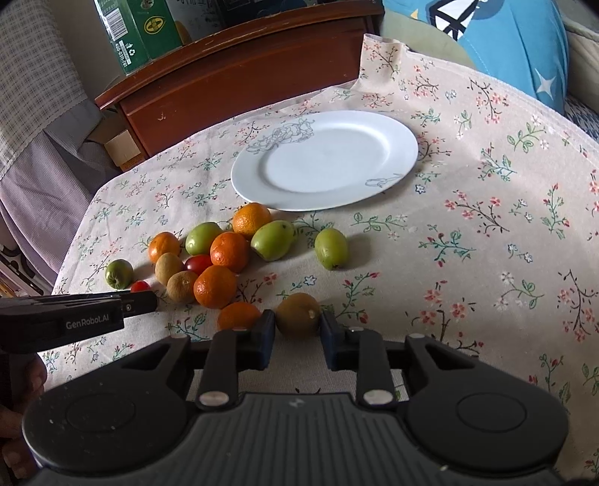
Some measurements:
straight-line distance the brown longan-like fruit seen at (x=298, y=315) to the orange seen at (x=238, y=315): 36 mm.
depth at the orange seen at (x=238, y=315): 150 mm.
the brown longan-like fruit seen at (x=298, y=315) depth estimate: 136 mm.
